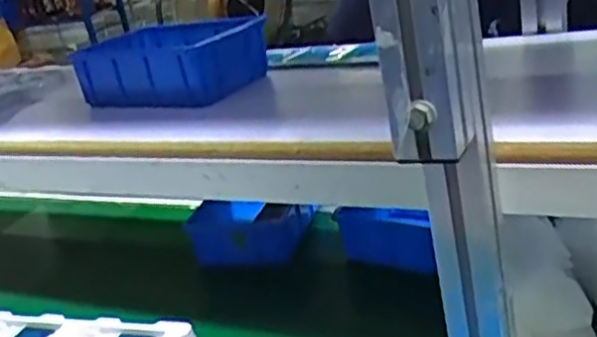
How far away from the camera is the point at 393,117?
421 mm

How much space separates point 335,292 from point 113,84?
37.0cm

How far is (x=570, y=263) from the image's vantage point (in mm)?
626

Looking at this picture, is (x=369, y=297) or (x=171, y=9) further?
(x=171, y=9)

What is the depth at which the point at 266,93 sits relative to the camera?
30.83 inches

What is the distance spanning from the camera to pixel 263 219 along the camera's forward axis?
0.897 m

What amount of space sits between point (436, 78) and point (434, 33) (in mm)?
26

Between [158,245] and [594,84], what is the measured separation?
2.368 feet

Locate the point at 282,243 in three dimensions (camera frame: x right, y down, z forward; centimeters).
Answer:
(-2.0, 9.4, 89.1)

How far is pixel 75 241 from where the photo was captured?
1.205 metres

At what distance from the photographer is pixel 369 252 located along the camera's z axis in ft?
2.661

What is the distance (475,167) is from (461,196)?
0.069 ft

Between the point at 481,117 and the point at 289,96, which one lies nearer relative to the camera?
the point at 481,117

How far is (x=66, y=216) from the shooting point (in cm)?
119.0

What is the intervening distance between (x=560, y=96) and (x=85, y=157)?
445 mm

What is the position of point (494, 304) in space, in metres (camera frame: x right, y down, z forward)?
(0.138, 0.096, 0.498)

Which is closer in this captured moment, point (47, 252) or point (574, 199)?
point (574, 199)

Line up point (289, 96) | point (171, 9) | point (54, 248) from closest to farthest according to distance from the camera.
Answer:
1. point (289, 96)
2. point (54, 248)
3. point (171, 9)

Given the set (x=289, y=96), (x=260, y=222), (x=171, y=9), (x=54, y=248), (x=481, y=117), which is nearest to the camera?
(x=481, y=117)

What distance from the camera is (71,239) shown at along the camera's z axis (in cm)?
121.1

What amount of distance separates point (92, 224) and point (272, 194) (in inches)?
25.91

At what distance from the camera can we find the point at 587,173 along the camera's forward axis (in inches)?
18.04

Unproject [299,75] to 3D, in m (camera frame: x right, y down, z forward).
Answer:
(0.001, -0.102, 0.770)
